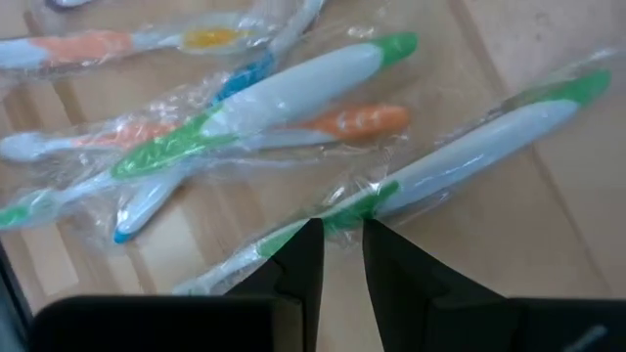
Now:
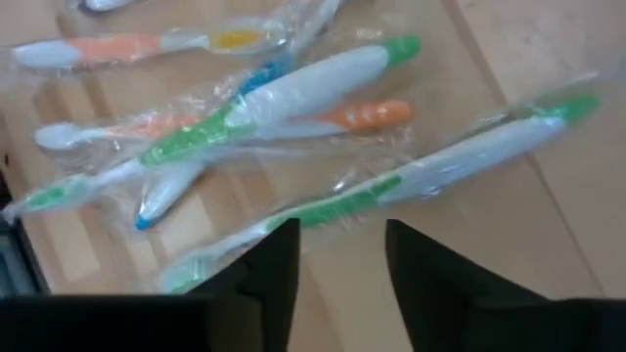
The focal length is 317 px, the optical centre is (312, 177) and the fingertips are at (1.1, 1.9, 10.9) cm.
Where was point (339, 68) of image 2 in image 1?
[327, 71]
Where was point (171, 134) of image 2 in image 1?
[143, 145]
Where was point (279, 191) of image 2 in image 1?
[265, 205]
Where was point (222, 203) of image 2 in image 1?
[206, 216]
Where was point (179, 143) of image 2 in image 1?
[151, 155]
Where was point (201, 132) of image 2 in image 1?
[174, 143]
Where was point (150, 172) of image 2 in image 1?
[123, 185]
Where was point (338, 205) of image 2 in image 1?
[332, 221]
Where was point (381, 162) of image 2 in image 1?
[376, 171]
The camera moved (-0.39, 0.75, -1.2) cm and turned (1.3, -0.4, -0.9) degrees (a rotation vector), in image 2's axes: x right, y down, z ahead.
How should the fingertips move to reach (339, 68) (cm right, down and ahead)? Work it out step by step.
Match in image 1: (327, 71)
Lens distortion: small
Without the rotation = (327, 71) rotated by (-1.3, 0.4, 0.9) degrees = (331, 79)
Shift in y = 79 - 68 = 11 px
Pixels from centre = 79 - 177 = -98 px
Depth = (focal length · move down - pixels from centre · move ahead) / shift = (317 · 0.75 - (-98) · (-1.2)) / 11 = (237.75 - 117.6) / 11 = 120.15 / 11 = 10.9 cm
Right of the camera = (x - centre x) · depth / focal length = (339 - 312) · 10.9 / 317 = 0.9 cm
Down from the camera = (y - centre y) · depth / focal length = (68 - 177) · 10.9 / 317 = -3.7 cm
From the fingertips = (right, down, depth) - fingertips = (0.9, -3.7, 10.9) - (1.1, 1.9, 10.9) = (-0.2, -5.6, 0.0) cm
Between the fingers? no
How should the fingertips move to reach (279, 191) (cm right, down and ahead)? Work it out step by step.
Match in image 1: (265, 205)
Lens distortion: small
Without the rotation = (265, 205) rotated by (-1.3, 0.4, 0.9) degrees = (267, 212)
Shift in y = 212 - 191 = 21 px
Pixels from centre = 212 - 177 = 35 px
Depth = (focal length · move down - pixels from centre · move ahead) / shift = (317 · 0.75 - 35 · (-1.2)) / 21 = (237.75 - (-42)) / 21 = 279.75 / 21 = 13.3 cm
Right of the camera = (x - centre x) · depth / focal length = (279 - 312) · 13.3 / 317 = -1.4 cm
Down from the camera = (y - centre y) · depth / focal length = (191 - 177) · 13.3 / 317 = 0.6 cm
From the fingertips = (right, down, depth) - fingertips = (-1.4, 0.6, 13.3) - (1.1, 1.9, 10.9) = (-2.5, -1.3, 2.4) cm
Between the fingers? no
